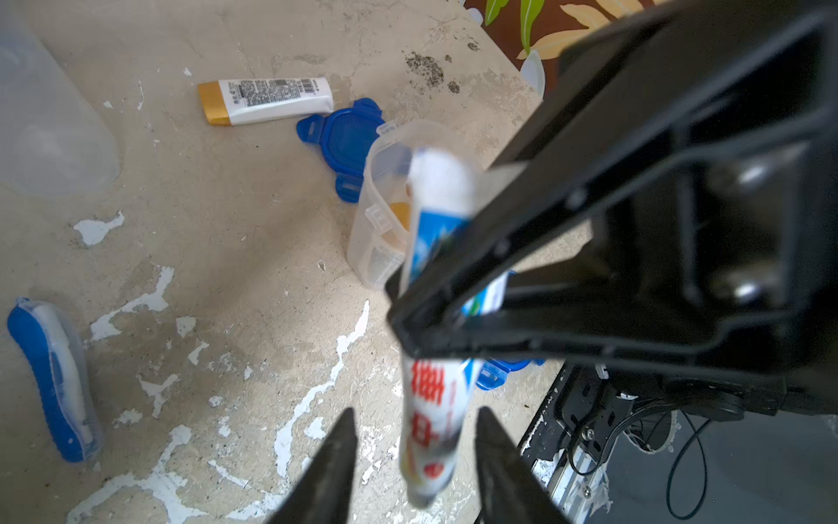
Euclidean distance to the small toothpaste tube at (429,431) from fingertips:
19 mm
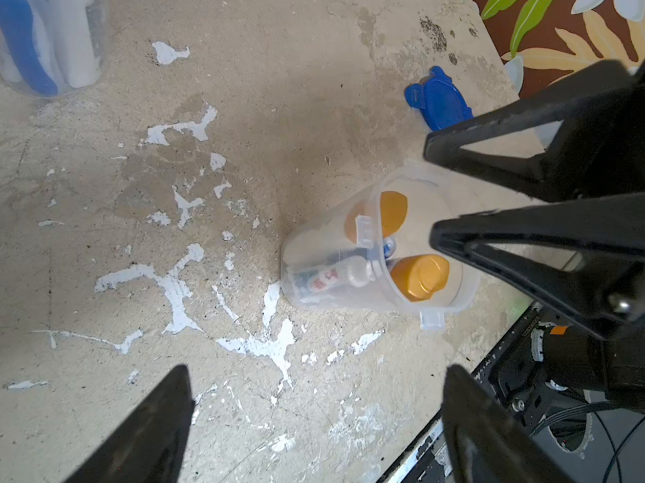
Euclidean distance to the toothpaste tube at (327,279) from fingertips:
128 mm
